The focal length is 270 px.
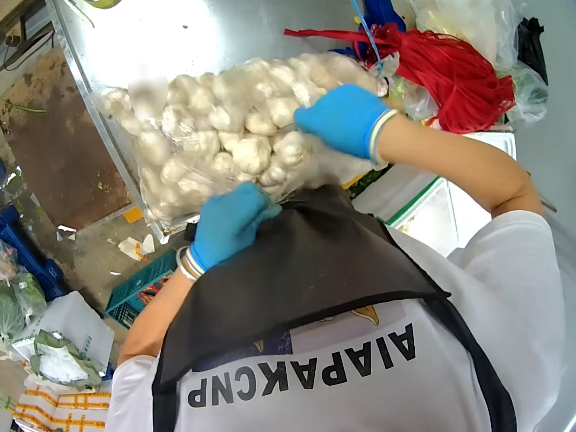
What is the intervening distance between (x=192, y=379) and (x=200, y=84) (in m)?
0.40

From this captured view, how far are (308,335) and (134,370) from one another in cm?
20.8

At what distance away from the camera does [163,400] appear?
0.16 metres

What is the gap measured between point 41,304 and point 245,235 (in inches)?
68.23

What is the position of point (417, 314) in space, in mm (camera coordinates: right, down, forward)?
(95, 68, 165)

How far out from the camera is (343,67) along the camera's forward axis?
1.323 feet

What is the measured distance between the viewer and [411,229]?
3.268ft

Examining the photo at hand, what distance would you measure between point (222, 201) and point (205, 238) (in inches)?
1.94

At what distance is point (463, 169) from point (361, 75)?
242 millimetres

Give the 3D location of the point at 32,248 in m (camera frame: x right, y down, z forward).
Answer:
(-1.627, 0.206, 1.115)

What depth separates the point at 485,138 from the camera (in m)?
0.64

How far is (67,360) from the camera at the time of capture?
0.94m

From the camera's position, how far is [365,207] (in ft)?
2.73

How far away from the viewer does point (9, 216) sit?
1.03m

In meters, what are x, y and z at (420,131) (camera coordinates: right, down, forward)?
(0.156, -0.096, 0.269)

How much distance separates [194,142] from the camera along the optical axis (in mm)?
361

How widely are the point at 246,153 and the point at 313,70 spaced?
0.19 meters

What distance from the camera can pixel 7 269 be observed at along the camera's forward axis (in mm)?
896
